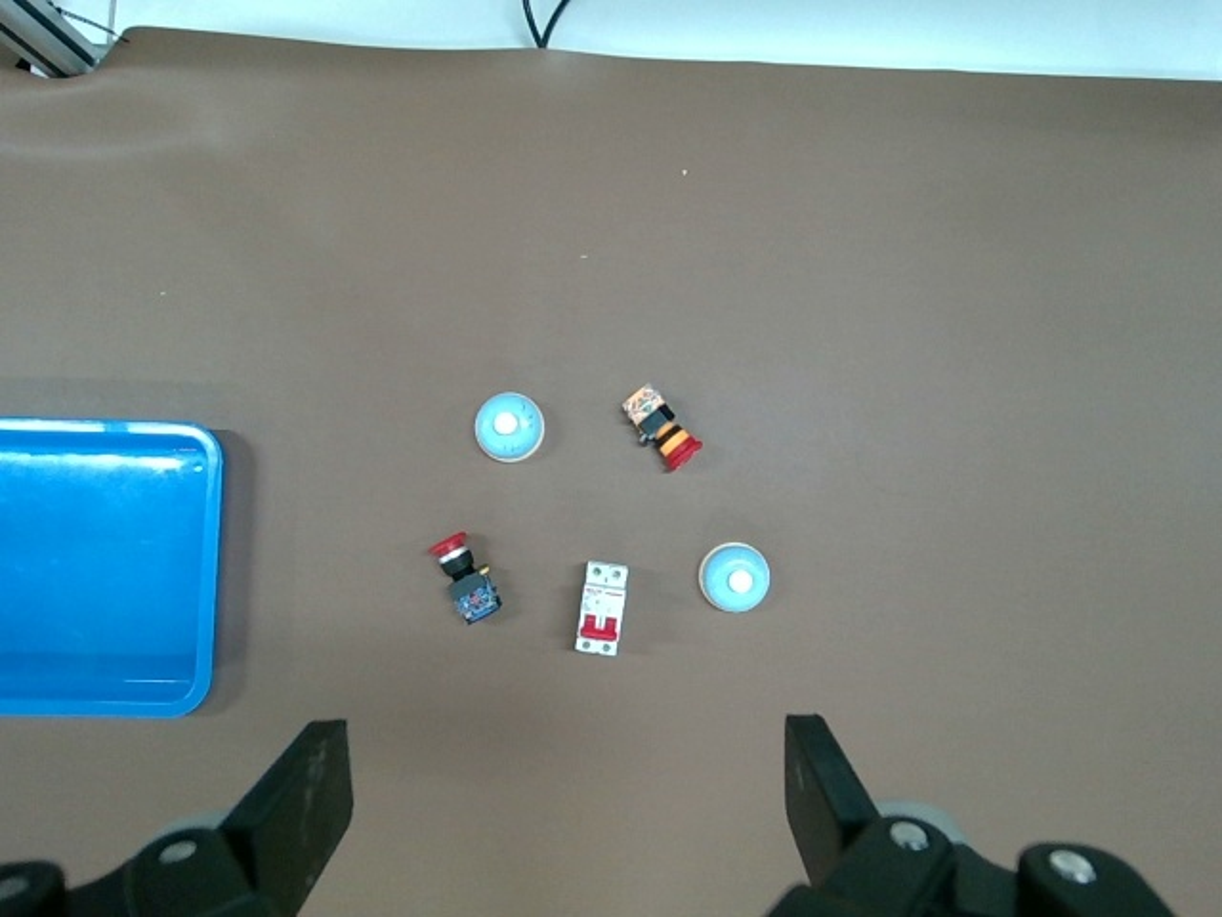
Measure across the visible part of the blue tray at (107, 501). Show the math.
Real span ~ 26.0 cm
Edges: (110, 421), (110, 713)
Span in the image = 713 - 421 = 292 px
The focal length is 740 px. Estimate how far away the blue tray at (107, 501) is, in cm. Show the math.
Distance from the camera = focal length * real span / span in the image = 740 * 26.0 / 292 = 65.9 cm
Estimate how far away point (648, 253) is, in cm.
70.7
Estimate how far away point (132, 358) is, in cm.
69.8
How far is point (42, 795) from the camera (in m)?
0.672
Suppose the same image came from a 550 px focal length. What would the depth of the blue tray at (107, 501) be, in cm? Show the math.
Distance from the camera = focal length * real span / span in the image = 550 * 26.0 / 292 = 49.0 cm
